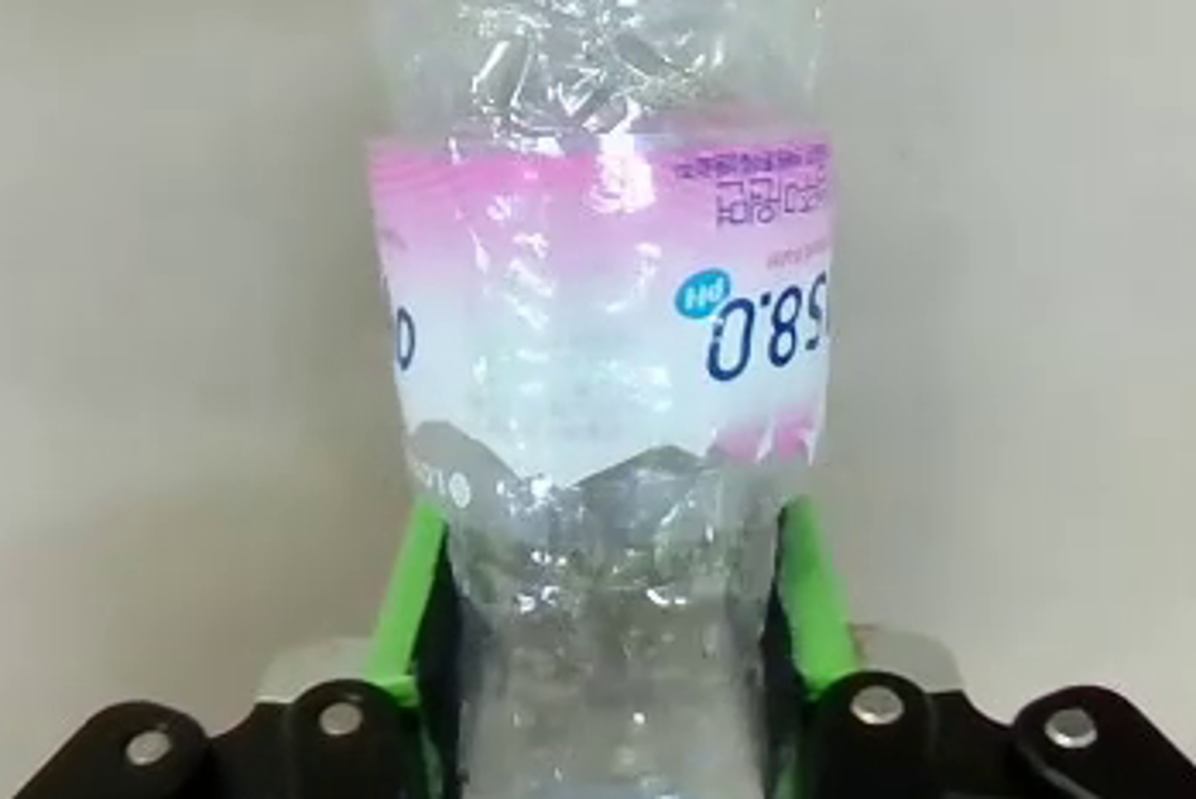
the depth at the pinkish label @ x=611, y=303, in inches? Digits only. 4.4
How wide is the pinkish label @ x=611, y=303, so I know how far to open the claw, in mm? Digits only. 43
